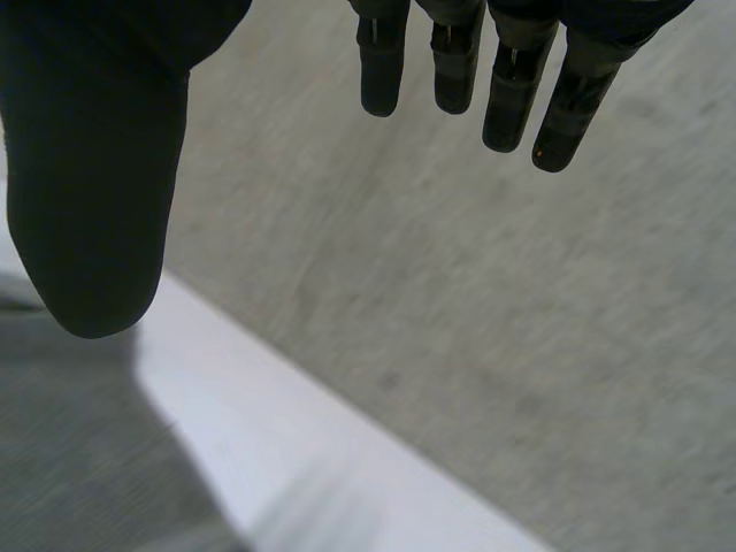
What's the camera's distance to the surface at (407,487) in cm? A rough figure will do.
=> 59cm.
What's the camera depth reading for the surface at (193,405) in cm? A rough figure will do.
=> 52cm.
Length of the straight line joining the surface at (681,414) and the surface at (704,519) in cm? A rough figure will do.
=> 14cm.
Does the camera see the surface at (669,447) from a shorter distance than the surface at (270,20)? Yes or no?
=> Yes.
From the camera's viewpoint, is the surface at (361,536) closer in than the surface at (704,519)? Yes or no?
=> Yes.
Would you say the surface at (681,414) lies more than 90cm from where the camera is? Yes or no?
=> No.
